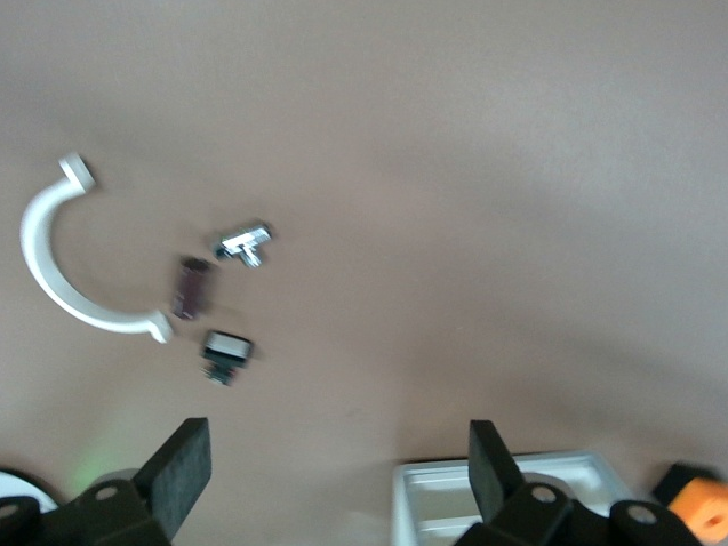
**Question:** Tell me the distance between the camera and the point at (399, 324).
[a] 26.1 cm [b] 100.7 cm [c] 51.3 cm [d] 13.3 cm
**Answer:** c

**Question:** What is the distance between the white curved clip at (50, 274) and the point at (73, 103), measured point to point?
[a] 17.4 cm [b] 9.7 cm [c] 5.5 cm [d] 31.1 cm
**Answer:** a

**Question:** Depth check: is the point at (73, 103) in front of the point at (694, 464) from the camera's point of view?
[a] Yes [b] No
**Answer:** a

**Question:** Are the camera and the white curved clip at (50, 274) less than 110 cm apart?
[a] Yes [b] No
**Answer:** a

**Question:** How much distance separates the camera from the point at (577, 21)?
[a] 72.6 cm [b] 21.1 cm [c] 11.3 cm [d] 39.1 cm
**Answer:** d

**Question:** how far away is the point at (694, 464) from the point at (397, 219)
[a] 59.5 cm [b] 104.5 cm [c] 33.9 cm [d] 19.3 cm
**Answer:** a

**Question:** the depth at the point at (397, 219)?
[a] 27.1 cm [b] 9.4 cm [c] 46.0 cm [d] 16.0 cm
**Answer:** c

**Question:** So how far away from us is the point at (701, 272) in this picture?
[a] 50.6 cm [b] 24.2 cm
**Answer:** a

